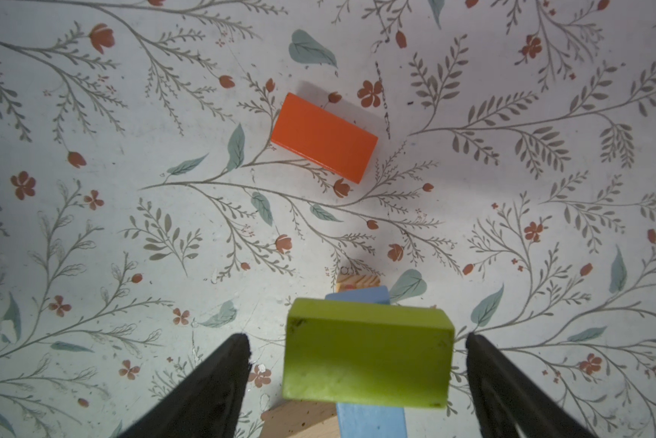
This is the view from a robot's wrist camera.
Prompt: From the tips of the fingers, how far is it to the red-orange block at (321, 137), in inches? No need to be exact.
Response: 4 inches in a straight line.

Prompt: Tell me the distance from the camera to the Plain block at (364, 353). Report lengths in inches. No need to be exact.
Response: Its depth is about 3 inches.

